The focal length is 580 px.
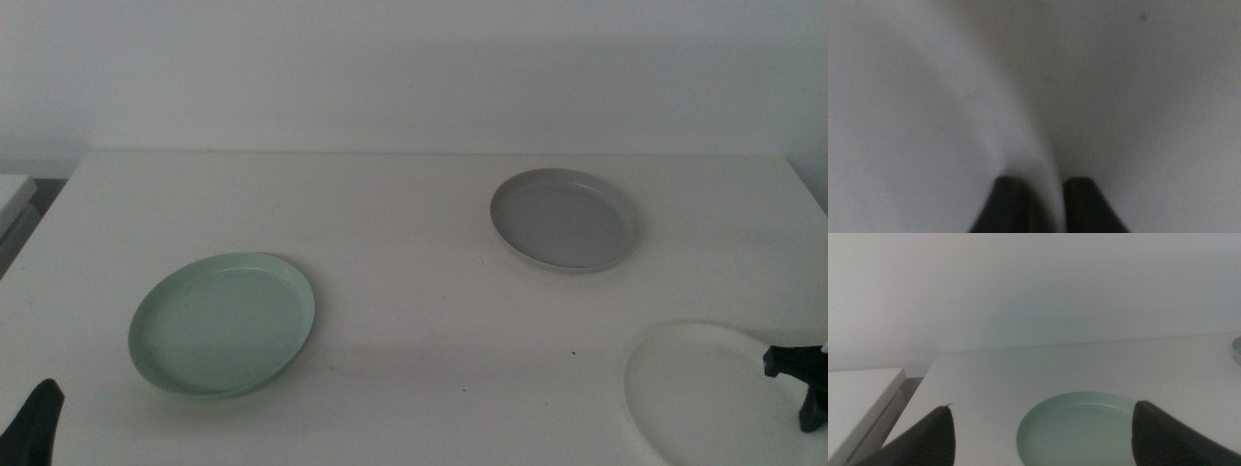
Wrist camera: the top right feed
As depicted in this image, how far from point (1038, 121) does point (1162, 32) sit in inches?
1.23

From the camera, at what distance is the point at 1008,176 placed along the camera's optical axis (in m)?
0.12

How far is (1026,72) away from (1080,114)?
0.58 inches

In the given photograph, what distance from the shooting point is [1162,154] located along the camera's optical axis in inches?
5.03

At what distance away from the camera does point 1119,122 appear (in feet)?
0.41

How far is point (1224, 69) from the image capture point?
12.1cm

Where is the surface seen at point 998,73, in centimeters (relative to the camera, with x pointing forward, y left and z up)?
(11.8, 0.7, 0.9)

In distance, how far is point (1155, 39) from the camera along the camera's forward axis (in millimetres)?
117

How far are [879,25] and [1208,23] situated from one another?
6.5cm

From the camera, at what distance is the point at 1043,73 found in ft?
0.39

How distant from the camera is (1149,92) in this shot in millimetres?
122

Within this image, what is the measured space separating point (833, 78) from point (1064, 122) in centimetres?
4.8

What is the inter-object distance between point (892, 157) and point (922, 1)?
1.32 inches

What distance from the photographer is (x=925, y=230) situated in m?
0.13

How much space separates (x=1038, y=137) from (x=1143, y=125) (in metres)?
0.02

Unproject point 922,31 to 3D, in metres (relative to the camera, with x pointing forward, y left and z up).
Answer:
(0.112, 0.022, 0.017)

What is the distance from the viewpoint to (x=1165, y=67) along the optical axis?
0.12m

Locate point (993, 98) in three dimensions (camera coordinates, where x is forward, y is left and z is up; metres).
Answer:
(0.119, 0.008, 0.004)
